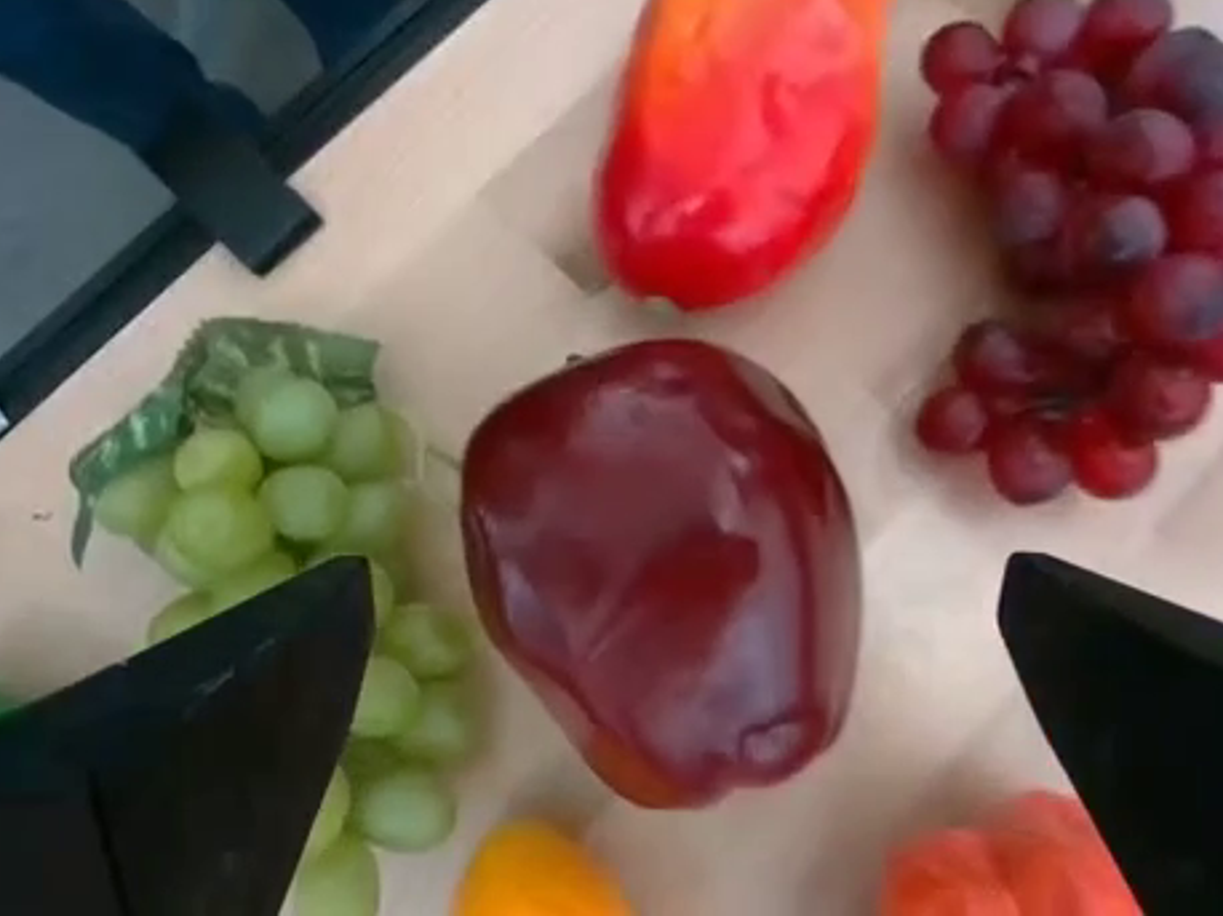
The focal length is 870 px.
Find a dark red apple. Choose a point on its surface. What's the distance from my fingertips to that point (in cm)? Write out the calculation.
Where the fingertips would meet: pixel (685, 587), depth ≈ 10.9 cm
Dark red apple: pixel (663, 567), depth ≈ 15.2 cm
Forward = object depth − fingertip depth = 15.2 − 10.9 = 4.3 cm
Right of the fingertips ≈ 0.0 cm
Down from the fingertips ≈ 0.4 cm
Distance = √(forward² + right² + down²) = √(4.3² + 0.0² + 0.4²) = 4.3 cm
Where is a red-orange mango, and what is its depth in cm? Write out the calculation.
Position in the image: (741, 102)
Opposite edges: (620, 89), (868, 152)
Apparent size = √((868 − 620)² + (152 − 89)²) = 256 px
Physical size ≈ 5.7 cm
Distance = focal length × physical size ÷ apparent size = 870 × 5.7 ÷ 256 = 19.4 cm
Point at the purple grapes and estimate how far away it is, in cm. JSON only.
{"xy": [1106, 209], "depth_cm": 17.5}
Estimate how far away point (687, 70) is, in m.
0.185
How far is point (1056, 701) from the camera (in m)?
0.095
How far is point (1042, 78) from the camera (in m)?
0.195
